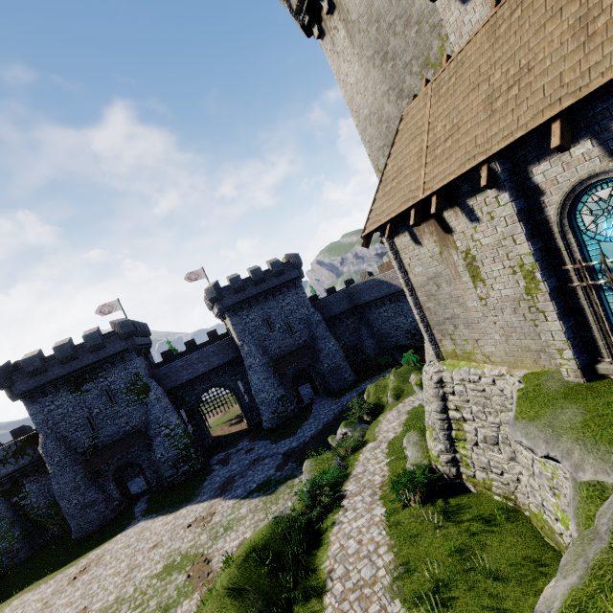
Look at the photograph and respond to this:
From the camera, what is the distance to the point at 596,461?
5367mm

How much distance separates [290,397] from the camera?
35750 millimetres

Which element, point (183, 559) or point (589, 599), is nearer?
point (589, 599)

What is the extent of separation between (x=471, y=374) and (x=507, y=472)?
10.3 feet

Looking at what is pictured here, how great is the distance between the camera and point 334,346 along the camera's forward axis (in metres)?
37.6

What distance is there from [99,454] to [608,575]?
36283 millimetres

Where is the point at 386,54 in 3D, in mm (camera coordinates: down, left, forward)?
(-9888, -3133, 12008)

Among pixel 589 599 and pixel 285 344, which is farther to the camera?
pixel 285 344

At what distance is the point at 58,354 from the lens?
2848 cm

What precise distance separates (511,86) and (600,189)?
2793 millimetres

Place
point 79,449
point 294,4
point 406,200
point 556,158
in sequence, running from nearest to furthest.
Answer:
point 556,158 < point 406,200 < point 294,4 < point 79,449

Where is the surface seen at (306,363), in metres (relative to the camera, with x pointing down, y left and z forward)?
(6.88, 0.06, 37.00)

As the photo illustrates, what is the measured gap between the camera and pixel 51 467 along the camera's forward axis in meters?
27.9

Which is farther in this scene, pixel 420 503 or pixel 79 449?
pixel 79 449

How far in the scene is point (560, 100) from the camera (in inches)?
215

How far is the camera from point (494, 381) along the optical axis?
9.46m

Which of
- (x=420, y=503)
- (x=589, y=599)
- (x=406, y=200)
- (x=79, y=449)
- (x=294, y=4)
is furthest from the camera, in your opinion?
(x=79, y=449)

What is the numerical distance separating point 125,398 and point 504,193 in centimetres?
3486

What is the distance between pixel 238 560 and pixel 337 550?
3.59m

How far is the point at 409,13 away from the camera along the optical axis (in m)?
10.6

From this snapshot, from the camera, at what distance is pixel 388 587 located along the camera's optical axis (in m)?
8.91

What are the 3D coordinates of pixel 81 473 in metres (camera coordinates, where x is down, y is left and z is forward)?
(15.59, 20.95, 28.59)

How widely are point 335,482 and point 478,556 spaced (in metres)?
8.51
